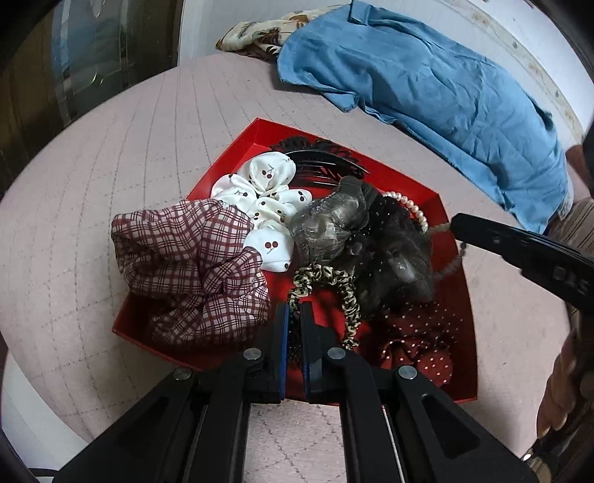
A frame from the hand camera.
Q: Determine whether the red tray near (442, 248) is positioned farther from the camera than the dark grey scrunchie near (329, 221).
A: yes
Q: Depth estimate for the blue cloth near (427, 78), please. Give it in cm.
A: 36.4 centimeters
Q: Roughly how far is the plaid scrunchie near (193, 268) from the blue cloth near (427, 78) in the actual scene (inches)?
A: 24.3 inches
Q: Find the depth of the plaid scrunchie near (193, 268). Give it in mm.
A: 99 millimeters
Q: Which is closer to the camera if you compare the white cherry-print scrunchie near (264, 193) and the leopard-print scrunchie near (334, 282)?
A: the leopard-print scrunchie
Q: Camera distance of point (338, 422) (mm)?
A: 112 millimeters
